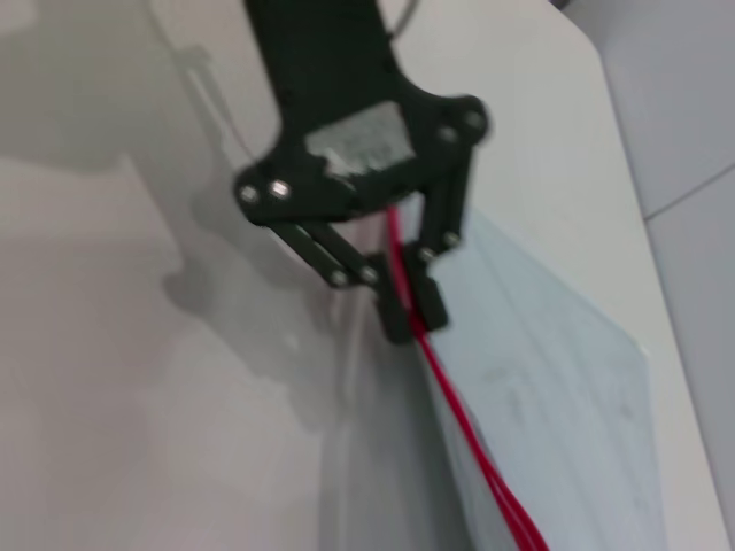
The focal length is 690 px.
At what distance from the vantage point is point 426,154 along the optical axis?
0.687 ft

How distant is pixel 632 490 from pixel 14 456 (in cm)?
30.5

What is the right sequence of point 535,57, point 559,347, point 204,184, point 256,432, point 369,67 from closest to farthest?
point 369,67
point 256,432
point 204,184
point 559,347
point 535,57

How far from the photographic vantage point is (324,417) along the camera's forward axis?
0.271 metres

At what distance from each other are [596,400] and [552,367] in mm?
36

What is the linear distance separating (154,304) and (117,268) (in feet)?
0.059

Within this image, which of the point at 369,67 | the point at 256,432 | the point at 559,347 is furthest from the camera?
the point at 559,347

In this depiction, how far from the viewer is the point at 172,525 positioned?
0.215m

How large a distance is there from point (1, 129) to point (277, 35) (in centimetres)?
11.6

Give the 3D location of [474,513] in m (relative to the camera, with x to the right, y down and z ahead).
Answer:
(0.041, 0.098, 0.290)

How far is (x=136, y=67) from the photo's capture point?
304mm

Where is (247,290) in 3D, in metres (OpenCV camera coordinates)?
(-0.051, 0.006, 0.279)

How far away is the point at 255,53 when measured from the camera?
0.363 meters

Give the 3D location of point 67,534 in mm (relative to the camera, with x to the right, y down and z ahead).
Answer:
(-86, 72, 195)

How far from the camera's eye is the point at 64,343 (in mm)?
222

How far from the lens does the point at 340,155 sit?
8.15 inches

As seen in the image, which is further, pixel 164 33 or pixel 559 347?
pixel 559 347

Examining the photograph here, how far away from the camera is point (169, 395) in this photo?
0.235 m

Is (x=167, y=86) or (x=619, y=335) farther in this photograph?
(x=619, y=335)

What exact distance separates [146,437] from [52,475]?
30 millimetres

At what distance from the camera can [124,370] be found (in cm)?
23.0

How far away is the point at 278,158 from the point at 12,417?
0.351 ft

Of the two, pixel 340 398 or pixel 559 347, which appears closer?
pixel 340 398
